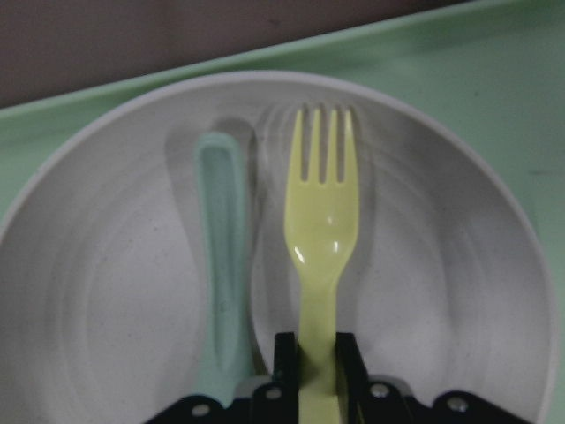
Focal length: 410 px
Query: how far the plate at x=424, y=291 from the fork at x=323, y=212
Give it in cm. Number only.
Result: 5.2
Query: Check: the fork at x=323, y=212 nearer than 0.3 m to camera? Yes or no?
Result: Yes
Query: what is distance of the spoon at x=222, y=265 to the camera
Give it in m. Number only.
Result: 0.152
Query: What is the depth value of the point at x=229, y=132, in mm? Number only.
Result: 140
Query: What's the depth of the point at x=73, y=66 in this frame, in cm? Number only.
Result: 14.6
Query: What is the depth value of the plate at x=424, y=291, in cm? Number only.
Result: 15.8
